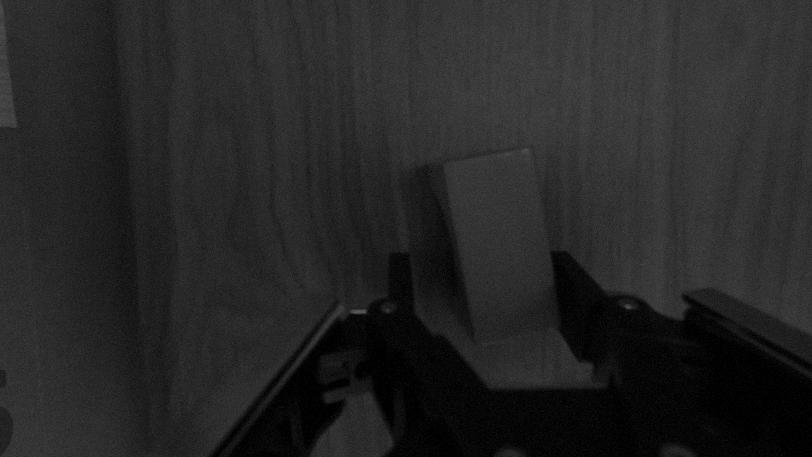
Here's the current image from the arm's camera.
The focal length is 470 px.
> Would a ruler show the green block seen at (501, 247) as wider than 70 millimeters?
Nope.
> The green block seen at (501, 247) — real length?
Probably 64 millimeters.
